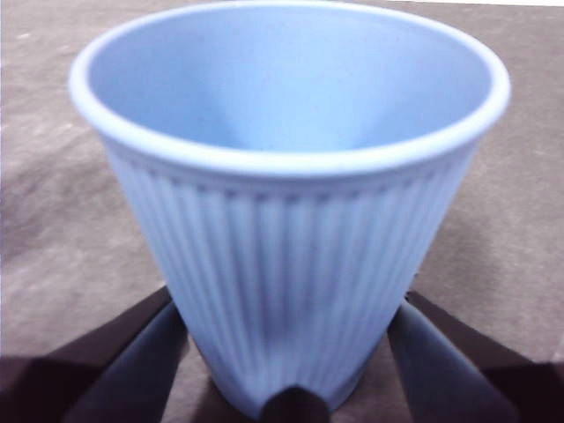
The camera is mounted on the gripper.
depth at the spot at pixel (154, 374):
0.100 metres
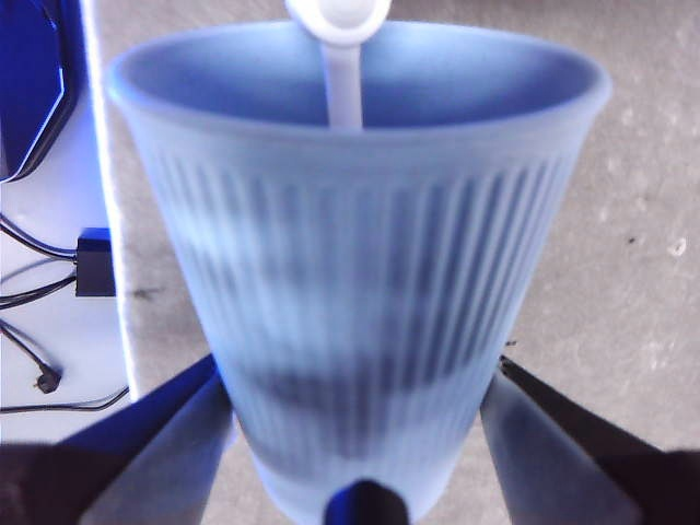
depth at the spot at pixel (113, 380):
0.892 metres
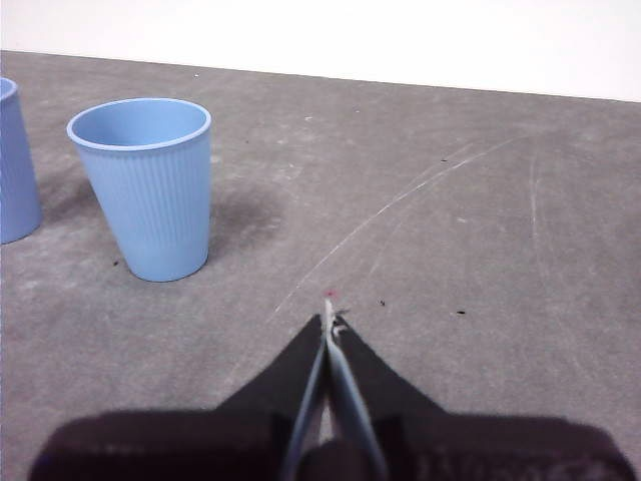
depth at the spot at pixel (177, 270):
0.313 metres
